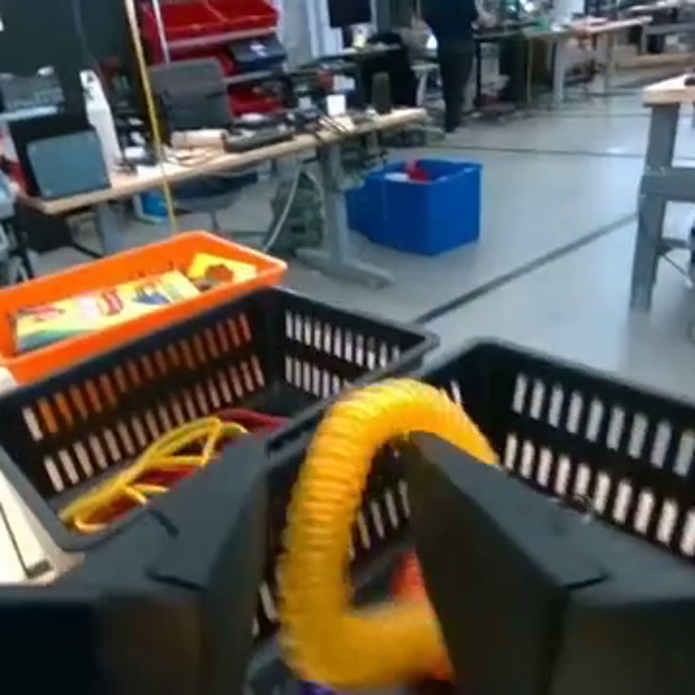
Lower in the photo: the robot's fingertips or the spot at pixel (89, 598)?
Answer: The spot at pixel (89, 598).
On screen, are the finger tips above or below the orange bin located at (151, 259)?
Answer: Below.
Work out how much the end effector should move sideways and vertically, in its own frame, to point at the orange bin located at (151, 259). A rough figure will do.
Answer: Left by 3 in, down by 1 in.
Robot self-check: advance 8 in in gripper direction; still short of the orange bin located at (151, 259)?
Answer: Yes.
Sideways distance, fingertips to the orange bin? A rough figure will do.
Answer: Left by 3 in.
